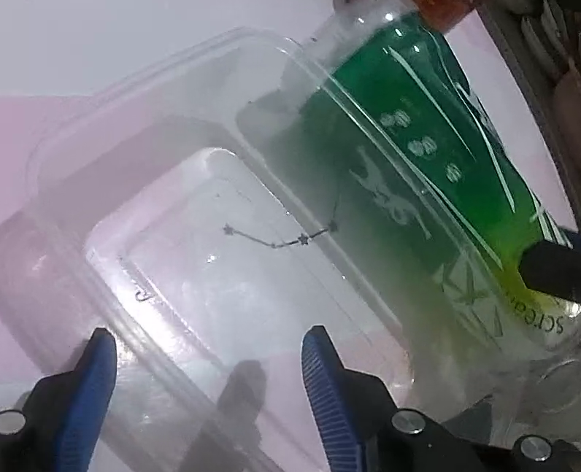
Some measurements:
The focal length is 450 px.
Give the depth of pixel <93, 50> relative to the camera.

Looks like 15.0 centimeters.

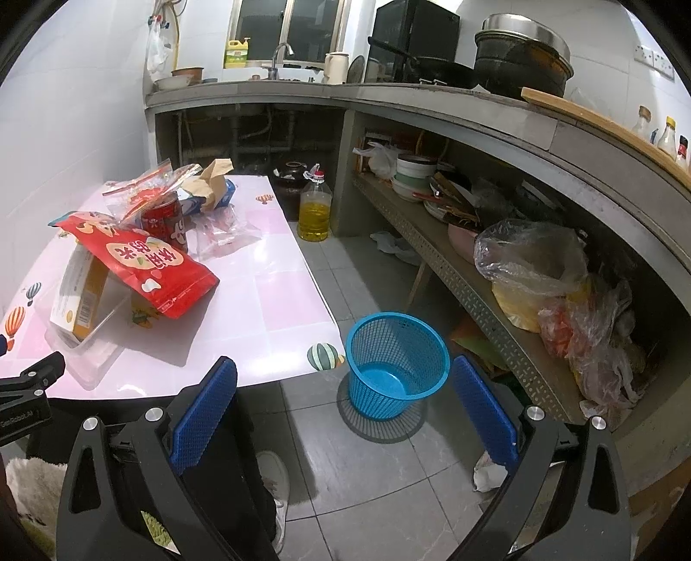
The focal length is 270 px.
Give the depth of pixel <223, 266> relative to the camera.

Looks like 33.7 centimeters.

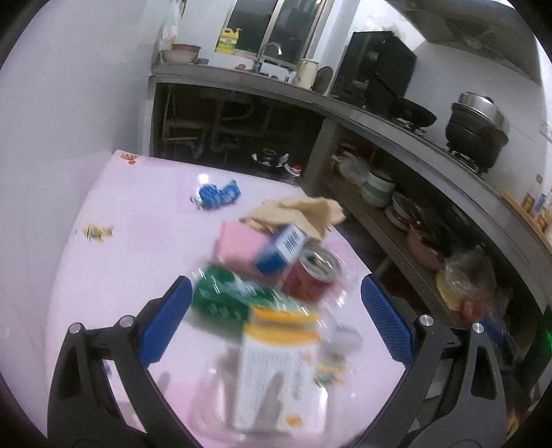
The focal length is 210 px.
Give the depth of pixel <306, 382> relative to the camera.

Looks like 15.6 centimeters.

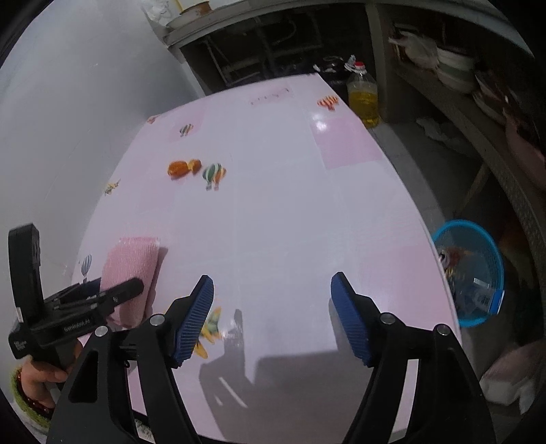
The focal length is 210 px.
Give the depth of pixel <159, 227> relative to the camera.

Looks like 25.1 centimeters.

